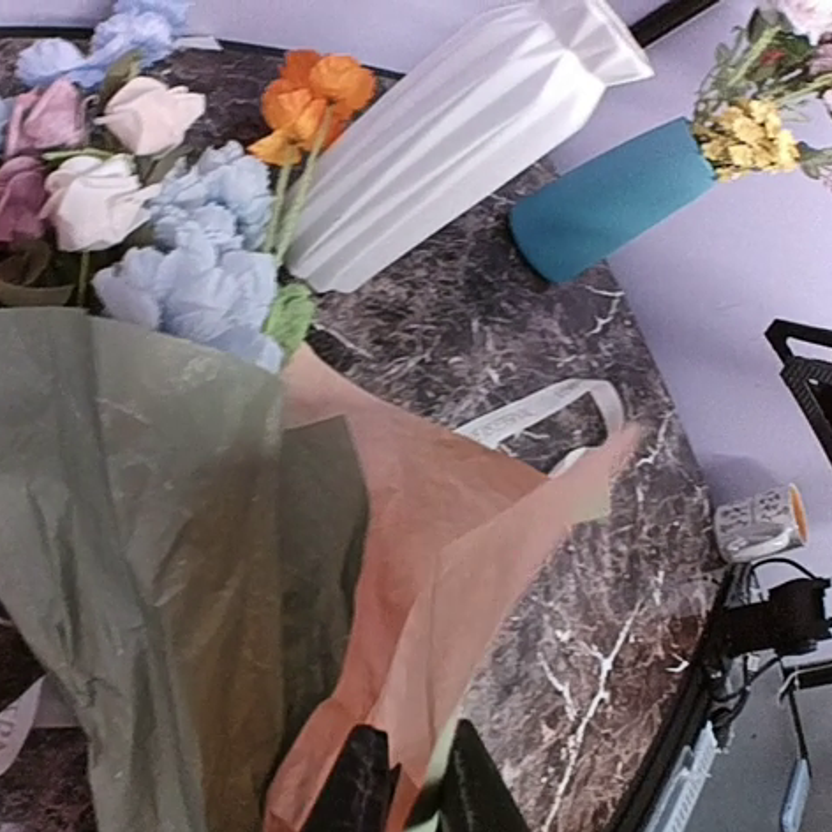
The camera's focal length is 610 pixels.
If the cream bloom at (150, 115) slid straight away from the gripper, which way would it move across this image, right or left? Answer: left
In the camera's view, would moving the gripper a little to the left bring it sideways nearer to the cream bloom? Answer: yes
